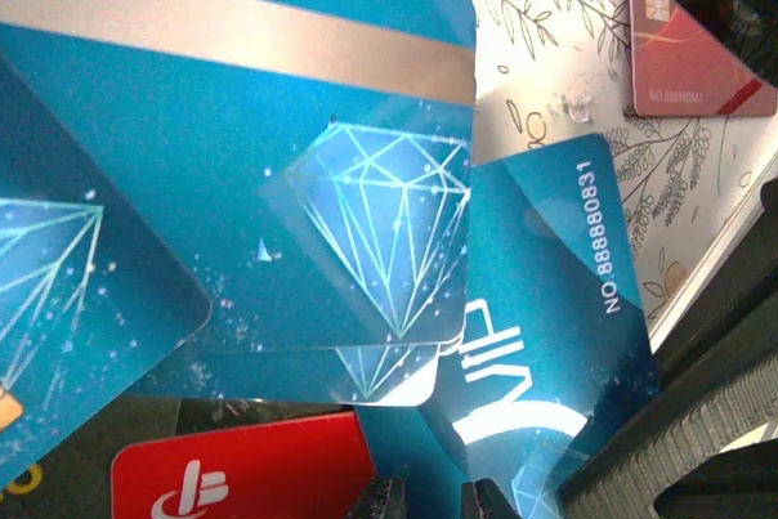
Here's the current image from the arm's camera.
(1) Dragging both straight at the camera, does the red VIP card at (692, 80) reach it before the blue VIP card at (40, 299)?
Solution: No
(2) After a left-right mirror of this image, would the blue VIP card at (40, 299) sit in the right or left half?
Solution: Right
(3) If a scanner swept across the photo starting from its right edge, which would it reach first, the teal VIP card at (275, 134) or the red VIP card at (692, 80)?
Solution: The red VIP card
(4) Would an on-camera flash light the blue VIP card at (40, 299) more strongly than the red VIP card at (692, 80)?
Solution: Yes
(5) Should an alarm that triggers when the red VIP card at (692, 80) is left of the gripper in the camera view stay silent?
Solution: Yes
